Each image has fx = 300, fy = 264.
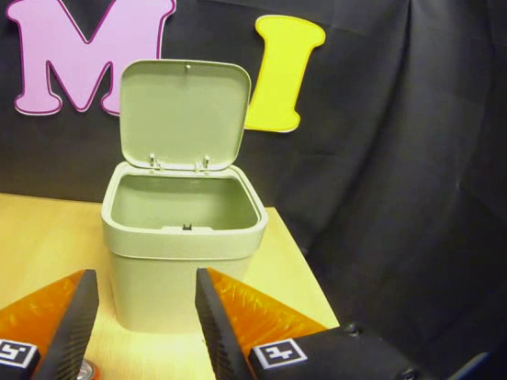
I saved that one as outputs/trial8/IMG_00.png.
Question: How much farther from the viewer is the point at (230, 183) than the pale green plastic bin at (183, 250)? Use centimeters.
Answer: 17.2

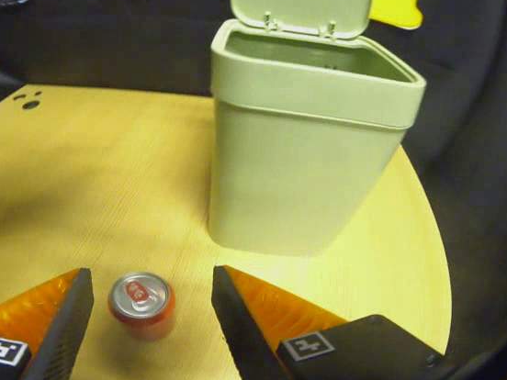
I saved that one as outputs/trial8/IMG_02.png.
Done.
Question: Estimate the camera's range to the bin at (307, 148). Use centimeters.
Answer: 26.7

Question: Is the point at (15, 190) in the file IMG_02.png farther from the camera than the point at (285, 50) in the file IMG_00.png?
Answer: no

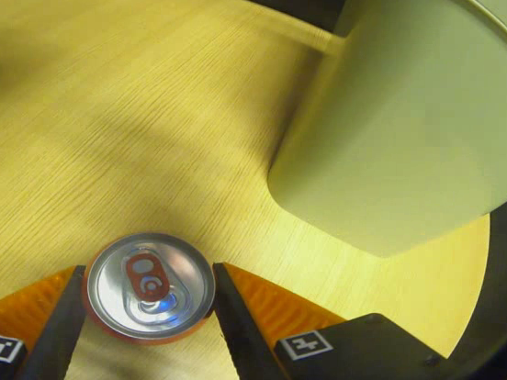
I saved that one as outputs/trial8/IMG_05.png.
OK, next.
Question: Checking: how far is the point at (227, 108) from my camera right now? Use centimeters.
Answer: 31.3

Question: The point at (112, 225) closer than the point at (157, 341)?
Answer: no

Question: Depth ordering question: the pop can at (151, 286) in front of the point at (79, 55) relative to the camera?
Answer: yes

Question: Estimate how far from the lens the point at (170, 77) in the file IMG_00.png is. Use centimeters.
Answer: 36.5

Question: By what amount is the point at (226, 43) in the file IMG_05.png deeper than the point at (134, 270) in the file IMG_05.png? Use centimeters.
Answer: 26.4

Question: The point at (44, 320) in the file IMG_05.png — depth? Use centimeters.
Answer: 8.1

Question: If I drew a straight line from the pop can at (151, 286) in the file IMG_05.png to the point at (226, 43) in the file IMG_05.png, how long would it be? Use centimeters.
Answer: 39.3

